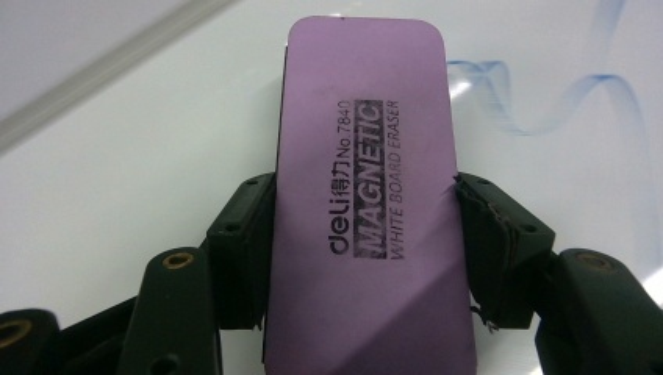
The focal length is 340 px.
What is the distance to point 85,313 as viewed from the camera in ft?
0.403

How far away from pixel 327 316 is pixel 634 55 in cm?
15.6

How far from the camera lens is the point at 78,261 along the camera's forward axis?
12.9cm

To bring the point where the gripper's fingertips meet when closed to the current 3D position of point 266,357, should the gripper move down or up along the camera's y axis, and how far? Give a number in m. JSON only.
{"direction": "down", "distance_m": 0.030}

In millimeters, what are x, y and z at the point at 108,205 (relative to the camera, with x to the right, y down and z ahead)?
(-89, 7, 136)

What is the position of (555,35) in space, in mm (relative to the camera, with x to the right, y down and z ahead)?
(94, -63, 139)

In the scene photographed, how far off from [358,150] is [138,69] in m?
0.128

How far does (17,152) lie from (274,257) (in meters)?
0.147

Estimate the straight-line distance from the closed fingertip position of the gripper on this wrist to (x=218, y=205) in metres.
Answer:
0.057

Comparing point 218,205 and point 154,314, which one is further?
point 218,205

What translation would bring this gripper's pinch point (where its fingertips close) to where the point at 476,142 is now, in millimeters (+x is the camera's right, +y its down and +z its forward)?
(44, -23, 15)

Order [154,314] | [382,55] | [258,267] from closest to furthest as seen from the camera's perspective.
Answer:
[154,314] < [258,267] < [382,55]

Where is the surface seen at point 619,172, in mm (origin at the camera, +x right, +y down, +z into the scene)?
(102, -5, 118)

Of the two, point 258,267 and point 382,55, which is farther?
point 382,55

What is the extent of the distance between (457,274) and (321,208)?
3.6 cm

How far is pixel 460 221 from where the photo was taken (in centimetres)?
8.2

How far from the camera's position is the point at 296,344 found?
0.073 meters

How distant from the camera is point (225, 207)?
0.252 feet

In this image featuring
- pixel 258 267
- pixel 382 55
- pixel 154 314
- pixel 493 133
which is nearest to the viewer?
pixel 154 314

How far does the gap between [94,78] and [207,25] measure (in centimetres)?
5.8

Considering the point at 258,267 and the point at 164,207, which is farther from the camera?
the point at 164,207

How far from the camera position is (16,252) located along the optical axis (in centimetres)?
13.4

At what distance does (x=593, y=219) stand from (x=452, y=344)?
0.077 meters

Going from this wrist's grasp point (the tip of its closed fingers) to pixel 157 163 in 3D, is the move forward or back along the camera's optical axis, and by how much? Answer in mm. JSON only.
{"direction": "forward", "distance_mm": 27}

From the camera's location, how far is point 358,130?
8.8cm

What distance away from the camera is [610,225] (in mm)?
113

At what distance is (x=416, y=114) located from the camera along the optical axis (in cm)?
8.9
